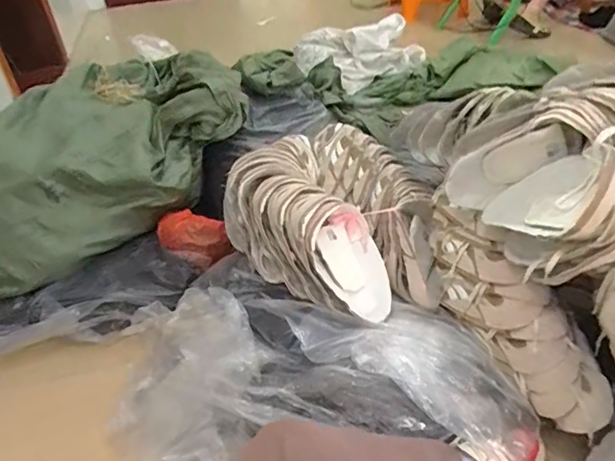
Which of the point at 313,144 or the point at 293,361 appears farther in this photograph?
the point at 313,144

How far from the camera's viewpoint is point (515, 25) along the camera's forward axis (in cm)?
248.4

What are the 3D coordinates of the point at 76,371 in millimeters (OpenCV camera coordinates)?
(-498, 305, 1071)

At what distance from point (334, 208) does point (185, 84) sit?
61.0 cm

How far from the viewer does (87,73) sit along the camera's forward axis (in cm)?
141.7

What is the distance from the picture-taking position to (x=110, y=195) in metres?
1.189

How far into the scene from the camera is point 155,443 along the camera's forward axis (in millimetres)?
803

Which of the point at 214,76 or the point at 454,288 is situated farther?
the point at 214,76

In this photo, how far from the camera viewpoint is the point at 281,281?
943mm

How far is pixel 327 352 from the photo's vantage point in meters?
0.807

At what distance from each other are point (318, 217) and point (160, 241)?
1.560 ft

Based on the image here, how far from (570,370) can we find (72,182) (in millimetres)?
1121

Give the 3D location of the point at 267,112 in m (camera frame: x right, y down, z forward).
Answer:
(-0.114, -0.333, 1.404)

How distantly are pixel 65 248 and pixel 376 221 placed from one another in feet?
2.393

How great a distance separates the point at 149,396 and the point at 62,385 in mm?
277

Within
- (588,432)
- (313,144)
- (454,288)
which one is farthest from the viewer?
(313,144)

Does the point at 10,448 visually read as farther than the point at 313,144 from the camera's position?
No

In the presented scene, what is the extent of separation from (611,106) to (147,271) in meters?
0.996

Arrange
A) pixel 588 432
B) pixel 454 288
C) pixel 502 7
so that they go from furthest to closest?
pixel 502 7
pixel 454 288
pixel 588 432

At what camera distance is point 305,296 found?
0.904 metres

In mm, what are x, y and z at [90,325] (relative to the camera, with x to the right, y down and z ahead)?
(-496, 217, 1136)

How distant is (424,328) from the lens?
877mm

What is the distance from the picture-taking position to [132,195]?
47.14 inches
